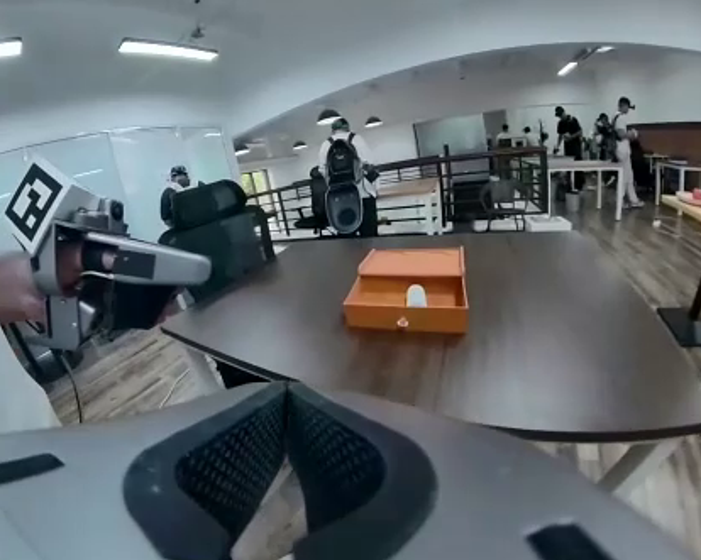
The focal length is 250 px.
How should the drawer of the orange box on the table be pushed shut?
Push gently and straight on the front of the drawer while keeping the box from sliding.
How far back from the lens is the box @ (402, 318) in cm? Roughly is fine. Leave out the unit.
52
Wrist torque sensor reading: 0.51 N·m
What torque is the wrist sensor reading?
The wrist torque sensor reads 0.51 N·m.
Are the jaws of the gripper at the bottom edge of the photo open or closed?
Closed, with the tips together
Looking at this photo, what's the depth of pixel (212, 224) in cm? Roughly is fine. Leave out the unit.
98
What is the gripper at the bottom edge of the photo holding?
Nothing
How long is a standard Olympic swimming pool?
A standard Olympic swimming pool is 50 metres long.
